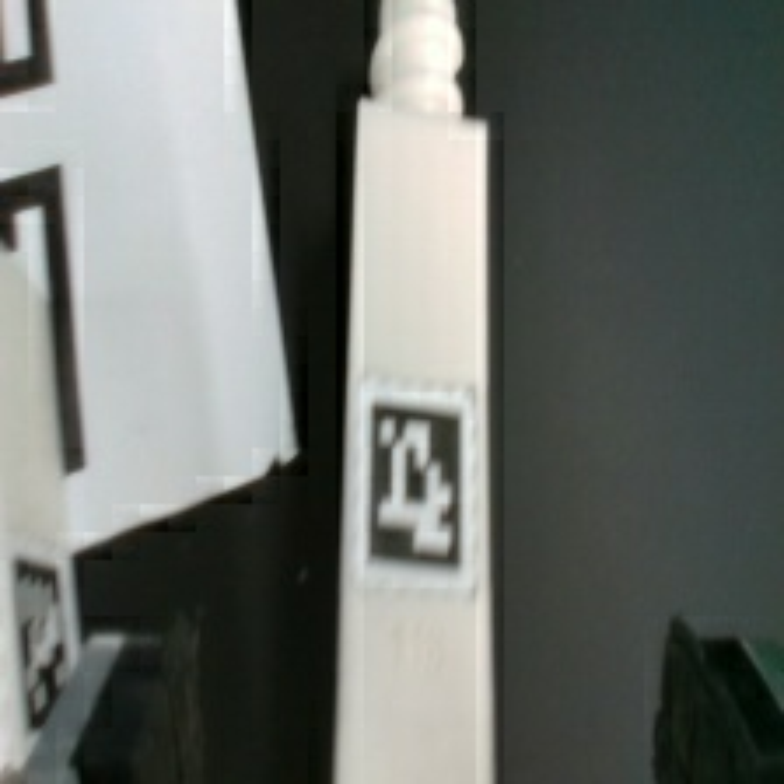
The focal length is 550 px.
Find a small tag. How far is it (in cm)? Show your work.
Position in the image: (414, 509)
Edges: (362, 483), (474, 483)
Size in pixels = 474 - 362 = 112 px
Actual size ≈ 2.4 cm
Distance = focal length × actual size / size in pixels = 550 × 2.4 / 112 = 11.8 cm
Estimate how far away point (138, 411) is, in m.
0.14
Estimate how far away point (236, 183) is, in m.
0.15
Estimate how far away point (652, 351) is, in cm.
16.2
